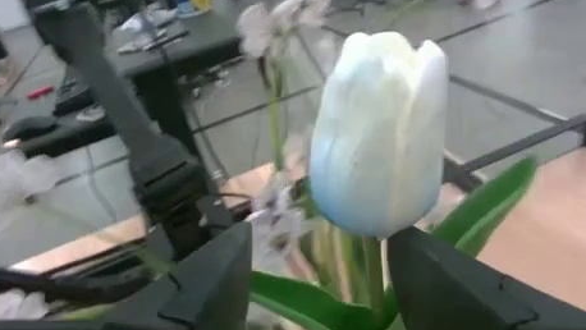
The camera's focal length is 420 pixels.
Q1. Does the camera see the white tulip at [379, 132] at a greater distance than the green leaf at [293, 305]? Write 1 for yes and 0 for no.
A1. 0

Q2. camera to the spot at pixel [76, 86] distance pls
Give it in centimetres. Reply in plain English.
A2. The camera is separated from the spot at pixel [76, 86] by 105.2 centimetres.

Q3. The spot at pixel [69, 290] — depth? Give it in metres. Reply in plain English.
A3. The z-distance from the camera to the spot at pixel [69, 290] is 0.502 metres.

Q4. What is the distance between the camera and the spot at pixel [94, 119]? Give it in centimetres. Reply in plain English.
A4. Measured from the camera, the spot at pixel [94, 119] is 91.8 centimetres away.

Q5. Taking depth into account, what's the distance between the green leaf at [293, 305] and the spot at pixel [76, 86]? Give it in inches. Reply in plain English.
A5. The actual distance between the green leaf at [293, 305] and the spot at pixel [76, 86] is close to 43.4 inches.

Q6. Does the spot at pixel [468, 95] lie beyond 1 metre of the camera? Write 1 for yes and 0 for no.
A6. 1

